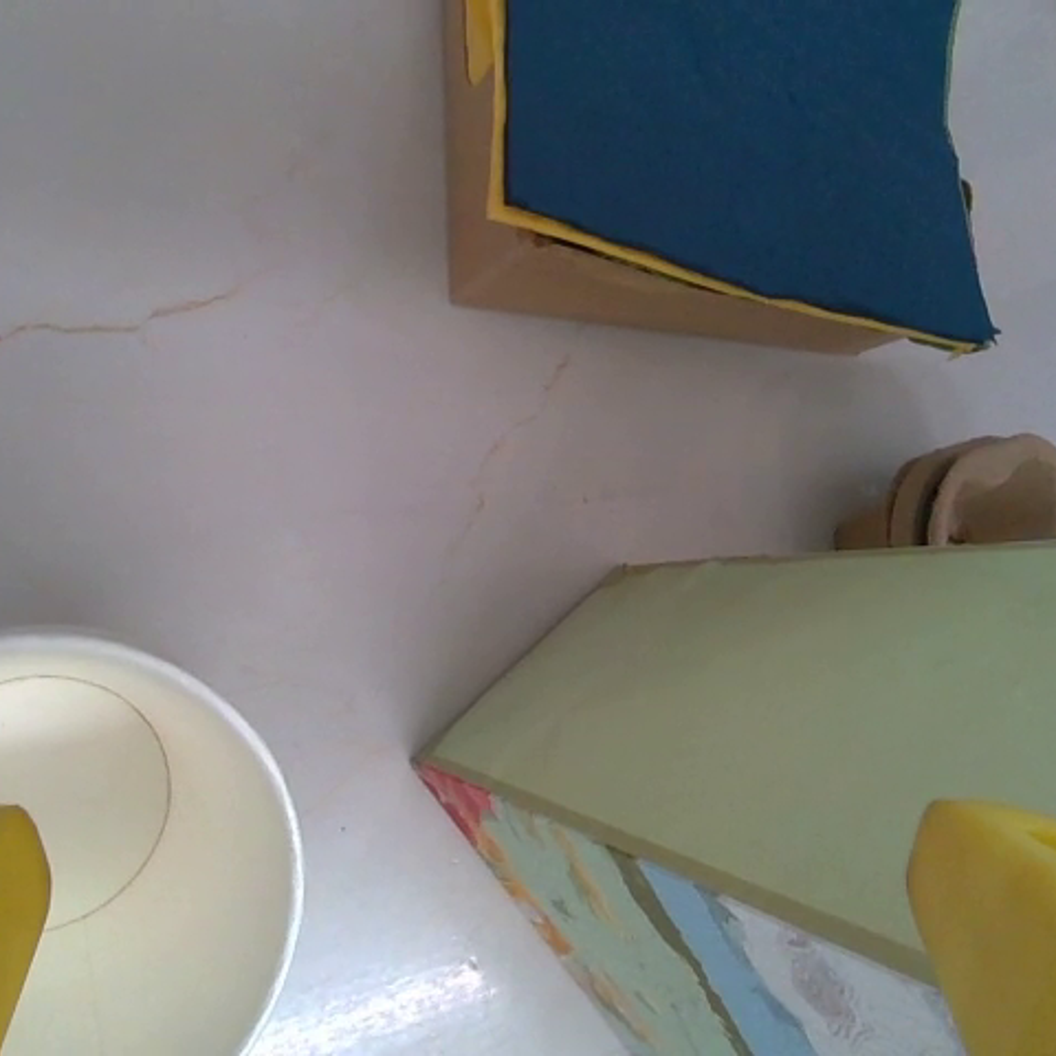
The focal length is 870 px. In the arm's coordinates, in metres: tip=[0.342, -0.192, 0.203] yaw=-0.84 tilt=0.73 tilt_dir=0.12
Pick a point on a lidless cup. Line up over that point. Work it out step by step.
Lidless cup: at (42, 795)
Where the gripper would land: (307, 769)
Error right in the image ~ -0.040 m
Error up in the image ~ -0.015 m
Image right, in the arm's axes = (cos(yaw), sin(yaw)) = (cos(-0.84), sin(-0.84)) = (0.667, -0.745)
Image up, in the arm's axes = (-sin(yaw), cos(yaw)) = (0.745, 0.667)
Move = error right * image right + error up * image up = -0.040 * (0.667, -0.745) + (-0.015) * (0.745, 0.667) = (-0.038, 0.020) m
New position = tip + move = (0.342, -0.192) + (-0.038, 0.020) = (0.304, -0.172) m
Distance to move = sqrt((-0.038)**2 + 0.020**2) = 0.043 m
Lined up already (within 0.02 m)? 0.043 >= 0.02, so no
